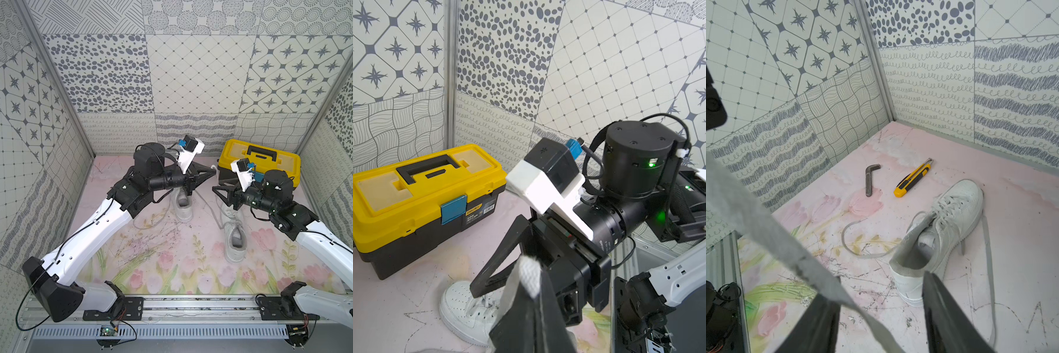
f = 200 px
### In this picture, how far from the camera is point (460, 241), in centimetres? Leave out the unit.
56.8

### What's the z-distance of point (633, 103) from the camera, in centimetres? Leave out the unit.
54.9

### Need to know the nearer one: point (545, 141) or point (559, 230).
point (545, 141)

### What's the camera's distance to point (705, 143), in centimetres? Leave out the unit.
53.6

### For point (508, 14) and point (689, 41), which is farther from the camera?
point (508, 14)

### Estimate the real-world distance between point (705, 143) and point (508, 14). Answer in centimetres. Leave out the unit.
65.1

